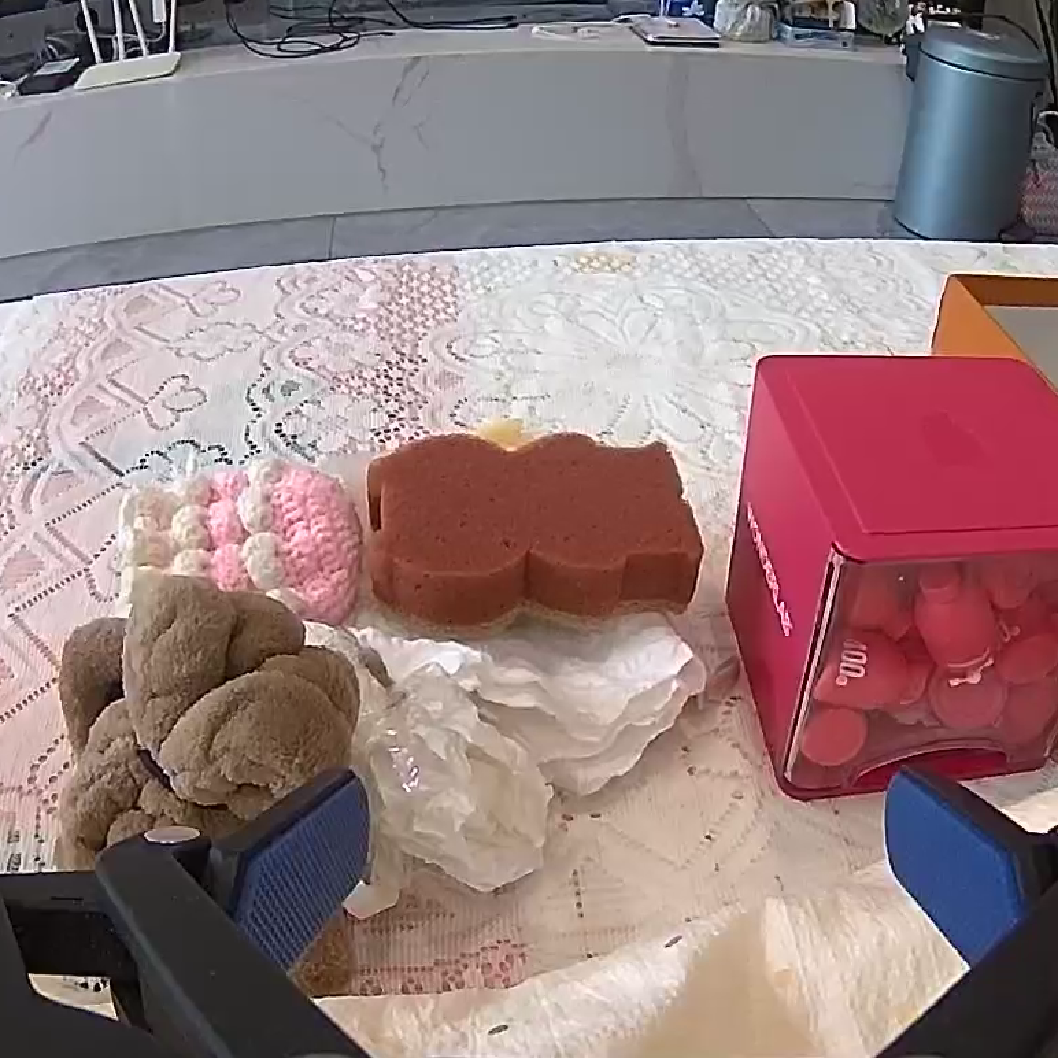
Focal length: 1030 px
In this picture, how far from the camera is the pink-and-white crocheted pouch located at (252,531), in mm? About 337 mm from the camera.
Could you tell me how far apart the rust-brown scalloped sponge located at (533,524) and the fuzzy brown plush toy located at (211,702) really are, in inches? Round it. About 5 in.
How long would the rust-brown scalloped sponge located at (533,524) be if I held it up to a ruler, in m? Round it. I'd guess 0.11 m.
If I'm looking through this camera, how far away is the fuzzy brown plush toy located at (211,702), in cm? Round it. It's 24 cm away.
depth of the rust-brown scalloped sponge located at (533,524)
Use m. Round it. Approximately 0.35 m.
